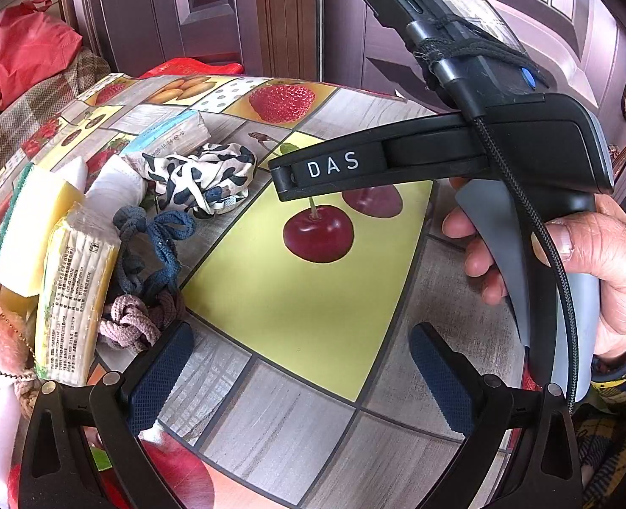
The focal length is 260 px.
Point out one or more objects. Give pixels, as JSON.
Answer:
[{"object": "yellow sponge", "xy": [29, 227]}, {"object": "tissue pack", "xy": [74, 299]}]

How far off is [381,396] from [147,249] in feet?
0.484

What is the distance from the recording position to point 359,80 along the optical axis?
0.466 m

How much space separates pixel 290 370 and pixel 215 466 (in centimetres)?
5.7

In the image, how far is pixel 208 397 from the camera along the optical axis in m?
0.094

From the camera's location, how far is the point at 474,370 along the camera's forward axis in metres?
0.070

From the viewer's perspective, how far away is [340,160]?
8.7cm

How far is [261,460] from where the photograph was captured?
0.080 meters

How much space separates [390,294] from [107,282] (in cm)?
12.7

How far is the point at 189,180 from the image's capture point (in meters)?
0.117

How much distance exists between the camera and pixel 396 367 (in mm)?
105

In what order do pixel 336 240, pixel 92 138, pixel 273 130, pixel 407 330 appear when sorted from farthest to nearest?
pixel 92 138, pixel 273 130, pixel 336 240, pixel 407 330

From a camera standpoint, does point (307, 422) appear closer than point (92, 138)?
Yes

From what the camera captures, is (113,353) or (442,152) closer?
(442,152)

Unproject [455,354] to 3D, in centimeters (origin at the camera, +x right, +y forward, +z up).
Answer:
(5.3, 8.1, -3.7)

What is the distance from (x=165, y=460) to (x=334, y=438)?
0.076 metres

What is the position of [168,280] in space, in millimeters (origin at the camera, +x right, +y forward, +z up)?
(-65, 105, -12)

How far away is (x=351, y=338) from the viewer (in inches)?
4.41
